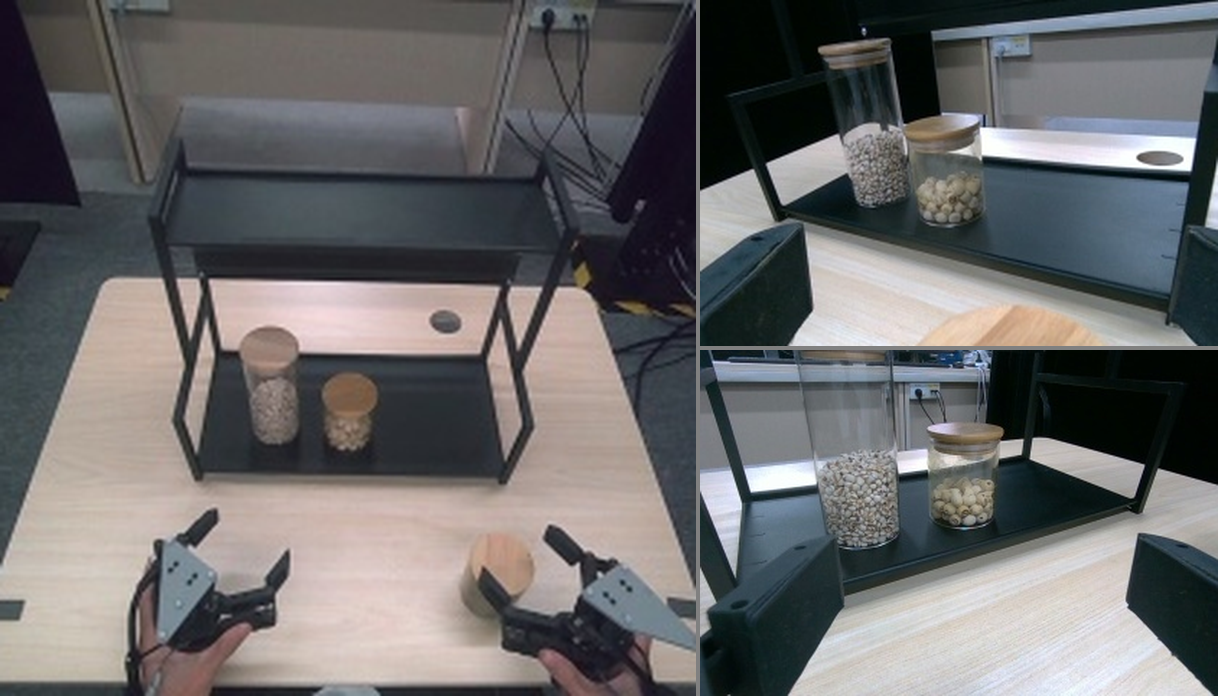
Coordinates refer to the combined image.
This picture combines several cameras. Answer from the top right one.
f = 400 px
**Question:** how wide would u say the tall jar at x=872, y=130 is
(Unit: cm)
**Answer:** 6.5 centimeters

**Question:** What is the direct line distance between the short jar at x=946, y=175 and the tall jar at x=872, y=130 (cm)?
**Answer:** 10.3 centimeters

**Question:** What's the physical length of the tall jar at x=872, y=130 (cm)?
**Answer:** 16.6 centimeters

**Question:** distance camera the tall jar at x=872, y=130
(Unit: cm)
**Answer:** 40.1 centimeters

